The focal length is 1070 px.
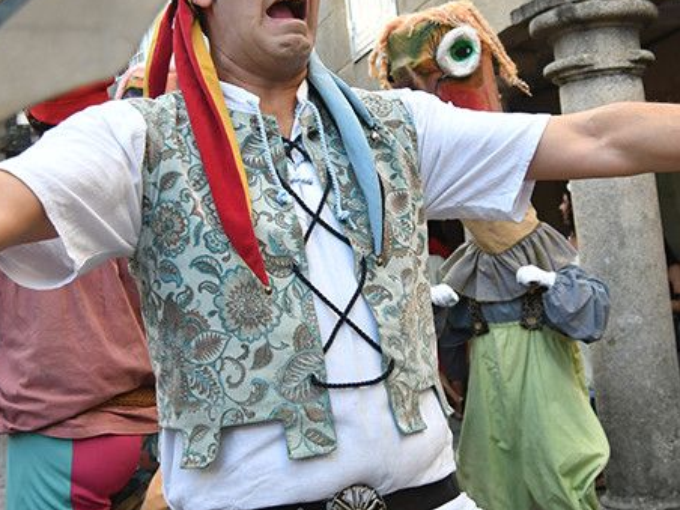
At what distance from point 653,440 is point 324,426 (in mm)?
4314

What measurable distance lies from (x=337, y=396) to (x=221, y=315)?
0.23 m

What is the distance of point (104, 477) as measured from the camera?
3169 millimetres

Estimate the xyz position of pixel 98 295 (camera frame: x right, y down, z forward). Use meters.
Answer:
(-0.73, 0.12, 3.32)

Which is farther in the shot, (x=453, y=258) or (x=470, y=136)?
(x=453, y=258)

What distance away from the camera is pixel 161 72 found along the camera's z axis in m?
2.18

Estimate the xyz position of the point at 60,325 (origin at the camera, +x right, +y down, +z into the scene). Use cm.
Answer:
(-81, 20, 321)

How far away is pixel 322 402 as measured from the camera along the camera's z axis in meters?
1.75

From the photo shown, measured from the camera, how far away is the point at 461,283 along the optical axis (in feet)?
15.3

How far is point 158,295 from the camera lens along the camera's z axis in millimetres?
1812

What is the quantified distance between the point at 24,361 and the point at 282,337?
1.69 meters

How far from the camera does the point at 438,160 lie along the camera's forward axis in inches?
84.2

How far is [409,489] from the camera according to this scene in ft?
5.99

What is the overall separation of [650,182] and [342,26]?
527cm

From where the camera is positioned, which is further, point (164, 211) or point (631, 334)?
point (631, 334)

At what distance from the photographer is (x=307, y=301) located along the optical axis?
1.81 m

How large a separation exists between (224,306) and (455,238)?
4.41m

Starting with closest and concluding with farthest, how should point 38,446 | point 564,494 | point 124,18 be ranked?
point 124,18 < point 38,446 < point 564,494

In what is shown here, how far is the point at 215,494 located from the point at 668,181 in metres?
7.84

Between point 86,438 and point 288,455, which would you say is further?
point 86,438

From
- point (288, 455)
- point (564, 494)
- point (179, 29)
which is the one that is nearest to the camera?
point (288, 455)

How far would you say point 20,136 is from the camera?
33.8 feet

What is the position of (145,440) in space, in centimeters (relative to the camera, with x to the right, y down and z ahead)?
(-59, 56, 333)
